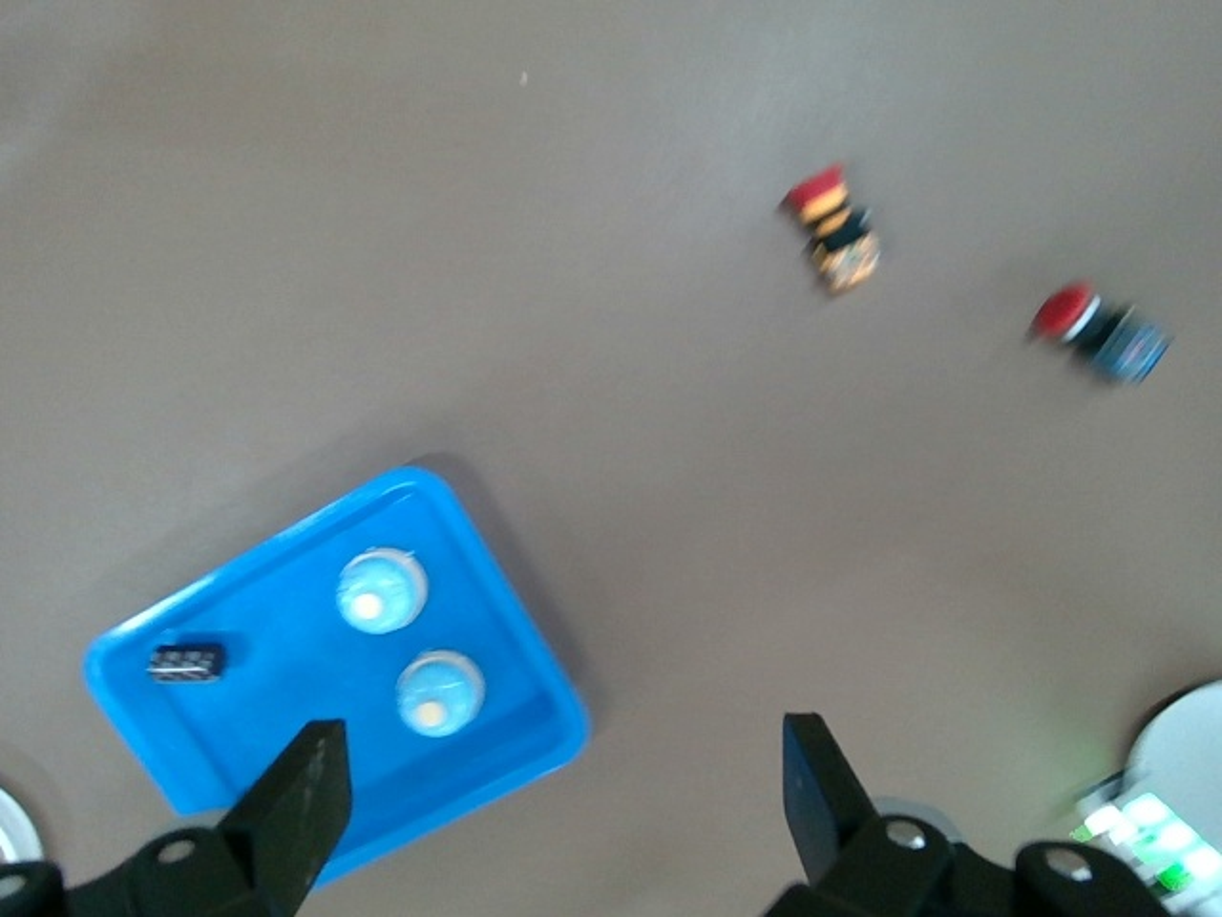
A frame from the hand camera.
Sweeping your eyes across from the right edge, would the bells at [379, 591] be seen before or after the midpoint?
after
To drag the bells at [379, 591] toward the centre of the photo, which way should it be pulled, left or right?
right
